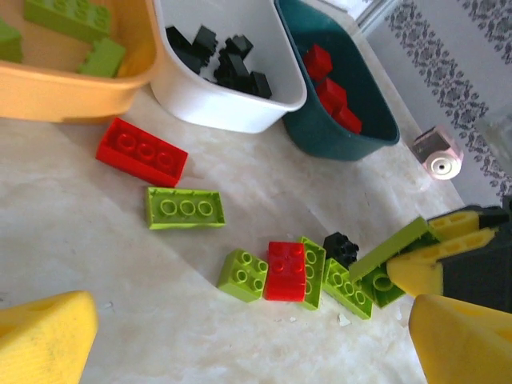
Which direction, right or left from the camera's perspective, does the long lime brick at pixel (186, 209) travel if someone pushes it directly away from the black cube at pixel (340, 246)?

Left

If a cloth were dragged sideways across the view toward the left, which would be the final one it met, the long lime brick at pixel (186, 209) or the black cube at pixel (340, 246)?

The long lime brick

